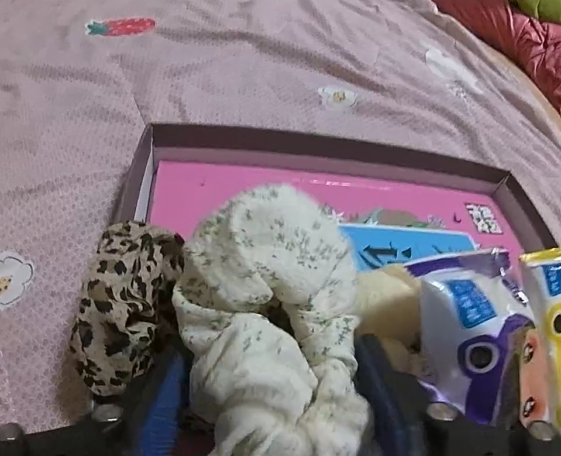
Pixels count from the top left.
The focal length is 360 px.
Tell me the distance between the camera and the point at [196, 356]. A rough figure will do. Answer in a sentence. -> The distance from the camera to the point at [196, 356] is 4 in.
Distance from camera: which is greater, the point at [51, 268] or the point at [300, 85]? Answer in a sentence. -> Looking at the point at [51, 268] and the point at [300, 85], the one further back is the point at [300, 85].
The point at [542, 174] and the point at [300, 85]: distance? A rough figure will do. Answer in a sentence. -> The point at [300, 85] lies at a distance from the point at [542, 174] of about 12 in.
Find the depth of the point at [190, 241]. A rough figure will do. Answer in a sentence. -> Looking through the camera, the point at [190, 241] is about 4 in away.
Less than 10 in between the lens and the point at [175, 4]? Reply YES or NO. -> NO
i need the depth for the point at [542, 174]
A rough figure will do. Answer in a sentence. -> The depth of the point at [542, 174] is 14 in.
